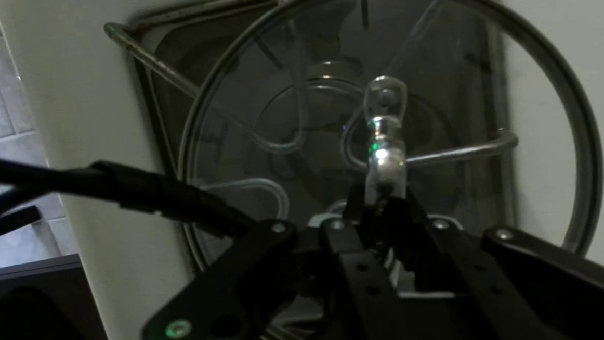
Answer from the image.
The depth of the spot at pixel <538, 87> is 8 inches.
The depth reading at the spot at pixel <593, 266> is 4 inches.
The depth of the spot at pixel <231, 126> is 9 inches.
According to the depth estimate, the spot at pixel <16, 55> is 10 inches from the camera.
